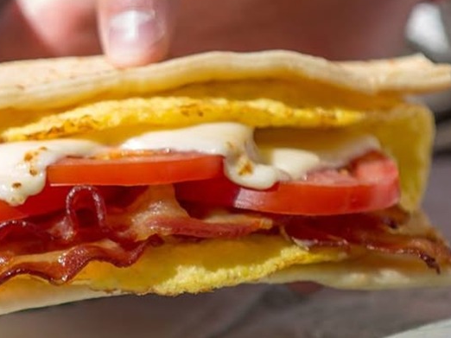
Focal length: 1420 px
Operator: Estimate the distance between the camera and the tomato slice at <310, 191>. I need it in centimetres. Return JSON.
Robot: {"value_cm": 36.9}
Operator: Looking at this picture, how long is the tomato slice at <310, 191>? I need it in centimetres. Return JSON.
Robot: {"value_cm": 5.7}
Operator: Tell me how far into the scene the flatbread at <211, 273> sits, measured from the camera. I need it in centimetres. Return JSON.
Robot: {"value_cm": 35.7}
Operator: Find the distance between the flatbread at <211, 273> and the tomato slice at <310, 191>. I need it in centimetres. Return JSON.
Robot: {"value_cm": 3.5}
